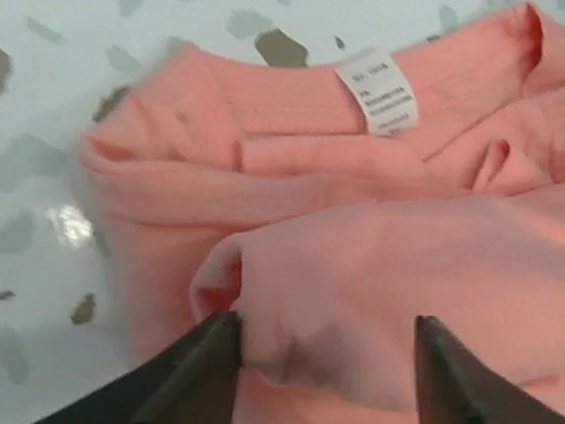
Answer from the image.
- The pink cloth at <506, 219> is fixed in place; which horizontal direction should the small white label be shifted to reach it?
- right
- To get to the small white label, what vertical direction in the photo does the pink cloth at <506, 219> need to move in?
- up
